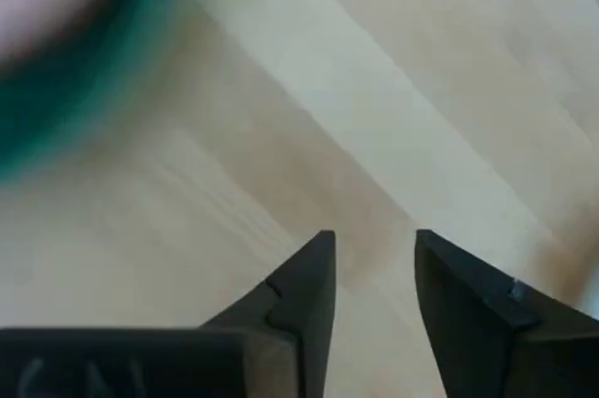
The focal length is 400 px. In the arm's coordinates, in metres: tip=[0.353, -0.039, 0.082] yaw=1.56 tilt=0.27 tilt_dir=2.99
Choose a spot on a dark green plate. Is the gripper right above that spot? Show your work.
Dark green plate: at (4, 118)
Going straight down, the gripper lands at: (349, 200)
Gap right in the picture: about -0.135 m
Gap up in the picture: about 0.037 m
Picture right, in the arm's axes = (cos(yaw), sin(yaw)) = (cos(1.56), sin(1.56)) = (0.011, 1.000)
Picture up, in the arm's axes = (-sin(yaw), cos(yaw)) = (-1.000, 0.011)
Move = gap right * picture right + gap up * picture up = -0.135 * (0.011, 1.000) + 0.037 * (-1.000, 0.011) = (-0.038, -0.135) m
Goal = tip + move = (0.353, -0.039) + (-0.038, -0.135) = (0.315, -0.174) m
Distance to move = sqrt((-0.038)^2 + (-0.135)^2) = 0.140 m
Lined up (within 0.02 m)? 0.140 >= 0.02, so no
